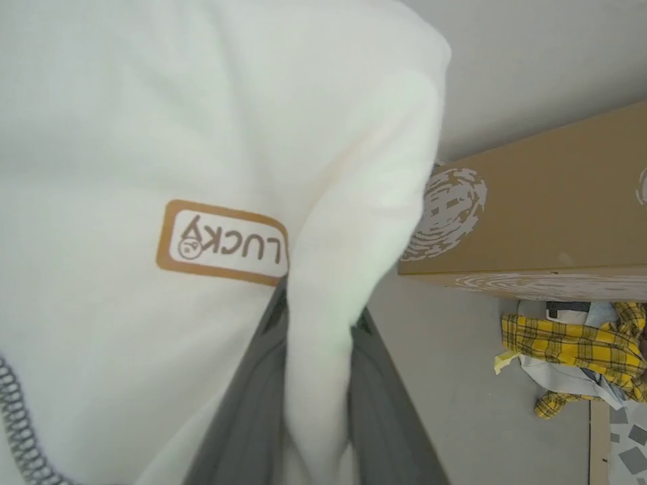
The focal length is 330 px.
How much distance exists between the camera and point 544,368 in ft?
3.423

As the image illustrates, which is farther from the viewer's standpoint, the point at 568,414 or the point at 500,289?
the point at 568,414

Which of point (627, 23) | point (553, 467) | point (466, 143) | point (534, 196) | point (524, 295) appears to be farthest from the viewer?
point (553, 467)

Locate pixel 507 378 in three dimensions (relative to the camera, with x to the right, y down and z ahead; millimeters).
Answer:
(612, 453, 1076)

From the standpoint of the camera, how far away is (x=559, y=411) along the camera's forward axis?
128.5cm

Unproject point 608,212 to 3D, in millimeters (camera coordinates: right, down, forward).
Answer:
(423, -45, 494)

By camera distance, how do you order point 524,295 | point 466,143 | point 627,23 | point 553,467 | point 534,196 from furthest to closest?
point 553,467, point 524,295, point 466,143, point 534,196, point 627,23

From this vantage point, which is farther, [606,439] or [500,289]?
[606,439]

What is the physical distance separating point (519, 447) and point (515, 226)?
35.60 inches

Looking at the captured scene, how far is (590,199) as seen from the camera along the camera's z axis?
0.520m

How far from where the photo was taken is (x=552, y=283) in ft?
2.108

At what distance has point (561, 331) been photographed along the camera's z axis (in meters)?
0.941

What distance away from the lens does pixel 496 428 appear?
989mm

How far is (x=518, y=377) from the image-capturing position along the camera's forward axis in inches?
44.19

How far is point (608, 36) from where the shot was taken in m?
0.479

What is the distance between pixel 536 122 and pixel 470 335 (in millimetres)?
601

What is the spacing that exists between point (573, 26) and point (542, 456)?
1351 millimetres

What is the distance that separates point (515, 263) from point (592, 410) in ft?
4.838

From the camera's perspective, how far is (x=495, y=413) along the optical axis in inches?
39.49

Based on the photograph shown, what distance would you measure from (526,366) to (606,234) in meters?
0.790

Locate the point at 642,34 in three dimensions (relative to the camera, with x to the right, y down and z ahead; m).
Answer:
(0.447, -0.292, 0.467)

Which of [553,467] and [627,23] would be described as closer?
[627,23]

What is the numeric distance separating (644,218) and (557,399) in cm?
103.4
